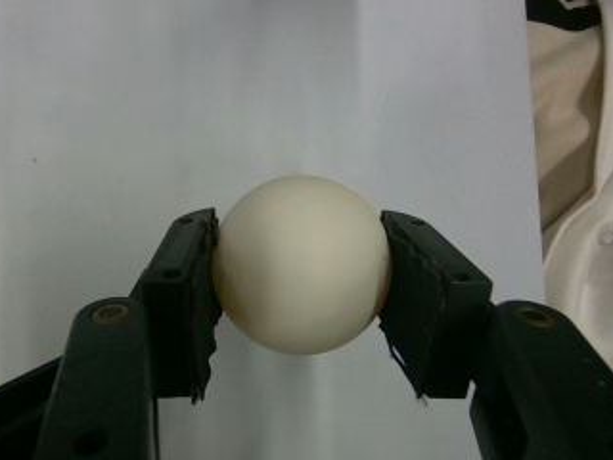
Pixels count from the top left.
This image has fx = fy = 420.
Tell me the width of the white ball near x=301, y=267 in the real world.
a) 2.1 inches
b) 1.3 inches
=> b) 1.3 inches
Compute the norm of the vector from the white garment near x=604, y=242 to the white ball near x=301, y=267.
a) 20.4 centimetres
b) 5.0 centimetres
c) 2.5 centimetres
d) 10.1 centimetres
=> a) 20.4 centimetres
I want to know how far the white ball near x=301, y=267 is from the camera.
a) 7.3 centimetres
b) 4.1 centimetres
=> a) 7.3 centimetres
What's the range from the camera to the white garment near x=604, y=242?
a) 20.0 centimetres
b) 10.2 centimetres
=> a) 20.0 centimetres
